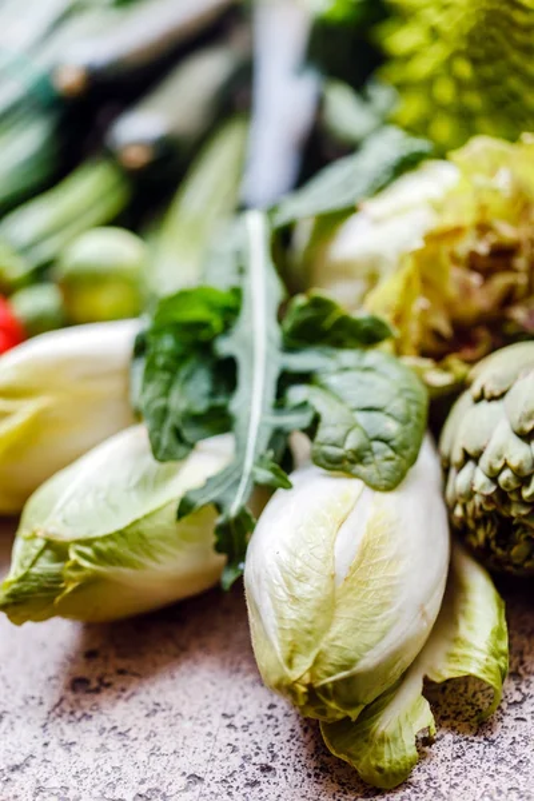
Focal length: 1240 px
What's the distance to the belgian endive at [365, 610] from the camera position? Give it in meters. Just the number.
0.35
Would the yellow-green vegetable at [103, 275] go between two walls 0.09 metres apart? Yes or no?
yes
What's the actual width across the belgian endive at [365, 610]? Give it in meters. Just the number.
0.07
